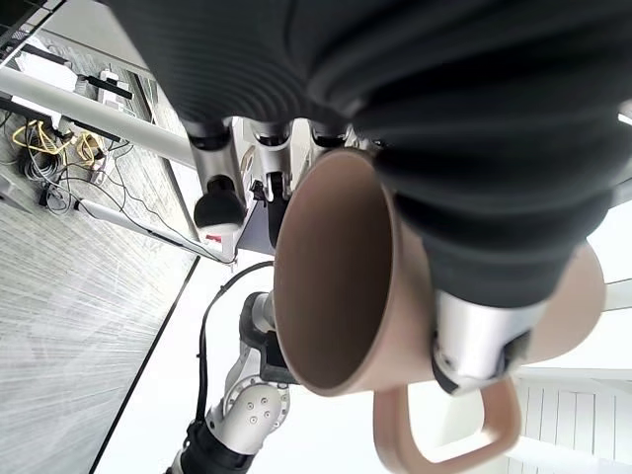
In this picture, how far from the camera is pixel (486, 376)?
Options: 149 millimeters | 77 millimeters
77 millimeters
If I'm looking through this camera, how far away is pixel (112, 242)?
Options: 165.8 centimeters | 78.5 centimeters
165.8 centimeters
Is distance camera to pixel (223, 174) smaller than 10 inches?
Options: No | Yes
Yes
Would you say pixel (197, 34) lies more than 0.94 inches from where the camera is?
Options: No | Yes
Yes
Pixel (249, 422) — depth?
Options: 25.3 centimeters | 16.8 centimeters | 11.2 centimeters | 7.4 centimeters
25.3 centimeters
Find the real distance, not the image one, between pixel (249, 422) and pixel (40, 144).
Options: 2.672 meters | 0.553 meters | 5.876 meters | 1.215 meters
1.215 meters
